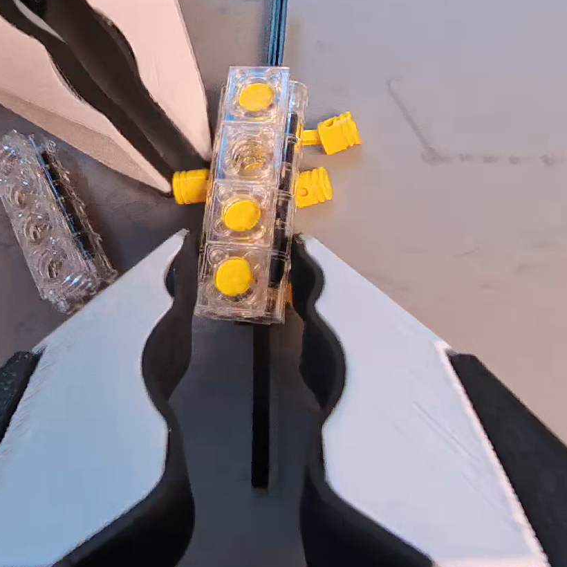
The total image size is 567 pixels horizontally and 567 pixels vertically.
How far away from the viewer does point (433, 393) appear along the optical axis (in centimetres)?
8.9

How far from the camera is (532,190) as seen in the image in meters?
0.145

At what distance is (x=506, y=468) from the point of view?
0.250ft

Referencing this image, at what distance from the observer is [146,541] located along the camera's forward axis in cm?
6.7

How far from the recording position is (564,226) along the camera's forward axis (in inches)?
5.52

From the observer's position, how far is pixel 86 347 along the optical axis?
9.4 cm
